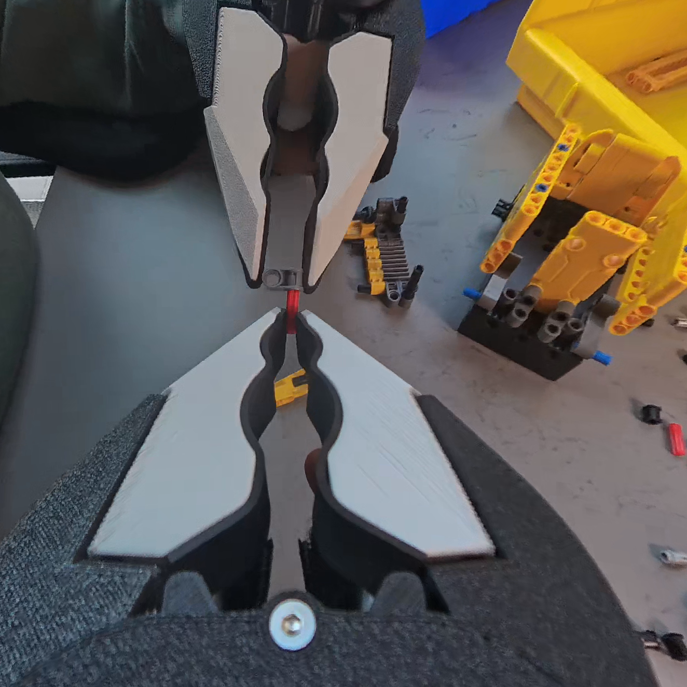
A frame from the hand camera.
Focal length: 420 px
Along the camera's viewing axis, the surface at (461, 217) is 29 cm out.
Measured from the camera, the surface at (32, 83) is 25 cm away.
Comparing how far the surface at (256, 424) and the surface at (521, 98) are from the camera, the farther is the surface at (521, 98).
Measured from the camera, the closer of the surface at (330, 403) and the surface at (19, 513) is the surface at (330, 403).
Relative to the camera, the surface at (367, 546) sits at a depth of 7 cm.
